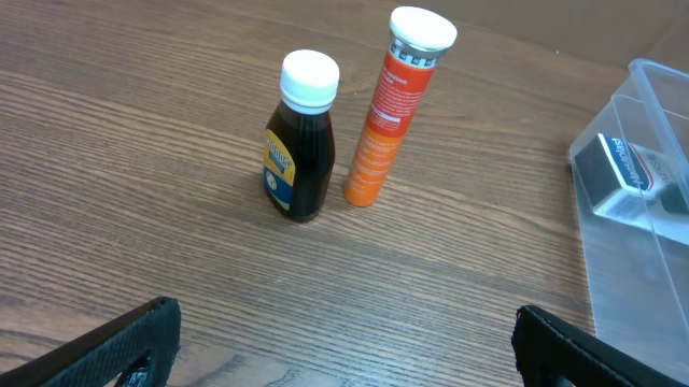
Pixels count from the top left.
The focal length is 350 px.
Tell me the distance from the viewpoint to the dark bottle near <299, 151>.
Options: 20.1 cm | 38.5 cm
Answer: 20.1 cm
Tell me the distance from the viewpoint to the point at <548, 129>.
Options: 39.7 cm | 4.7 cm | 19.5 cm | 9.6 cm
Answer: 39.7 cm
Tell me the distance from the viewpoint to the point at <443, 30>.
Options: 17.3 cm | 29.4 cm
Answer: 17.3 cm
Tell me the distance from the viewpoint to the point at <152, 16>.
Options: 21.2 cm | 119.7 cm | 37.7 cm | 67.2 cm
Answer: 37.7 cm
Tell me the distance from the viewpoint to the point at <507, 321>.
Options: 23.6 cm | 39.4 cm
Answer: 23.6 cm
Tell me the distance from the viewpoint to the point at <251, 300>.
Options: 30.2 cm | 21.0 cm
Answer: 21.0 cm
